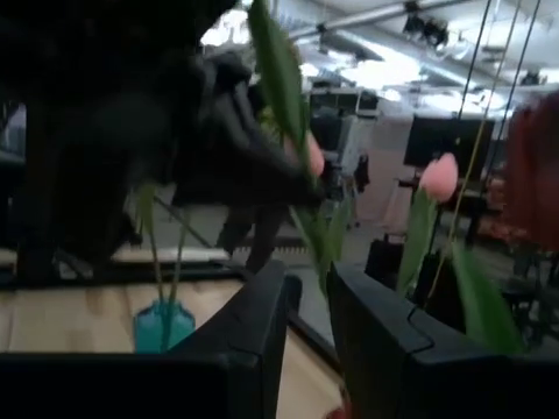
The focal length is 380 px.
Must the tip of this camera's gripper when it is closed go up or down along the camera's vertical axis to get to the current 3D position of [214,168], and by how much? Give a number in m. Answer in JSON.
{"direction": "up", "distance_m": 0.040}

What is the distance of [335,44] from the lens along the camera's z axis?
16.397ft

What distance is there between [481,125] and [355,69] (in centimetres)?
286.4

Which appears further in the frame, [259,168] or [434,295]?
[434,295]

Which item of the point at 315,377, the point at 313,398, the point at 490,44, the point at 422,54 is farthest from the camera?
the point at 422,54

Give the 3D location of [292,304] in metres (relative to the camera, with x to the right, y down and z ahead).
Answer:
(0.025, 0.184, 0.731)

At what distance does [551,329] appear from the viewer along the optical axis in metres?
2.423

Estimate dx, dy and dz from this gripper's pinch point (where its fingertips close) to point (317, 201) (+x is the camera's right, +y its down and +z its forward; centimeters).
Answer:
(1.1, -2.3, 9.4)

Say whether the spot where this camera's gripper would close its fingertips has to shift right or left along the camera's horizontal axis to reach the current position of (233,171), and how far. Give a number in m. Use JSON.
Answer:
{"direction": "left", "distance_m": 0.032}

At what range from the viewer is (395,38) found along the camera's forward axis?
4.840m

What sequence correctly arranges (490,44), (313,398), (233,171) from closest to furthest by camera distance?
(233,171), (313,398), (490,44)

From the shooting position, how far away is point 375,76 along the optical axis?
5007 millimetres

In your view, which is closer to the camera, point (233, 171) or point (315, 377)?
point (233, 171)

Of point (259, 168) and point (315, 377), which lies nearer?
point (259, 168)

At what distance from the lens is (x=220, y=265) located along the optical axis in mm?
793

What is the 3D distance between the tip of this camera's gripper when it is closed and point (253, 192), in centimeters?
9.7

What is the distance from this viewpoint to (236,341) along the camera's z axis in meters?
0.061

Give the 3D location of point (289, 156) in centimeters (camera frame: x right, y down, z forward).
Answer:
(0.5, -2.8, 19.8)

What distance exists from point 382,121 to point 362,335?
5.484 m

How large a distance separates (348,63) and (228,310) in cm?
544.5

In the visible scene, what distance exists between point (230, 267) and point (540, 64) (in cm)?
485.1

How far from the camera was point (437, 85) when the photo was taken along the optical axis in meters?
4.783

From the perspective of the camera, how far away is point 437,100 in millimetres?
4822

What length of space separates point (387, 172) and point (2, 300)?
17.058 feet

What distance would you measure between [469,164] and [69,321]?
2678 mm

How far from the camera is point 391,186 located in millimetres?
5322

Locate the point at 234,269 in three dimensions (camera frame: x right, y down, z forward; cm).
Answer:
(-9.5, 12.6, 79.1)
